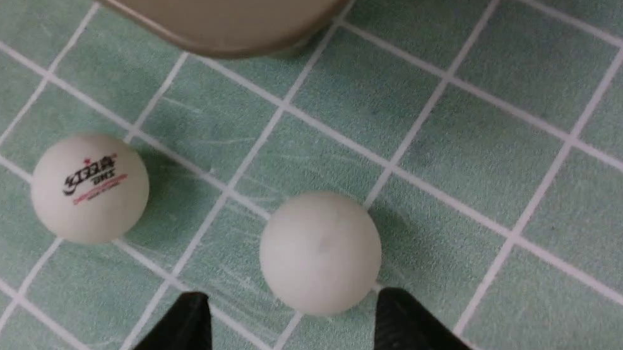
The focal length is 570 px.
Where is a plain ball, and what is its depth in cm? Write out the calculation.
Position in the image: (319, 241)
Endpoints: (320, 192), (320, 315)
Size in the image = 315 - 192 = 123 px
Physical size ≈ 3.9 cm
Distance from the camera = focal length · physical size / size in the image = 570 · 3.9 / 123 = 18.1 cm
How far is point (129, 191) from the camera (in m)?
0.20
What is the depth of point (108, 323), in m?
0.22
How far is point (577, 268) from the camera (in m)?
0.19
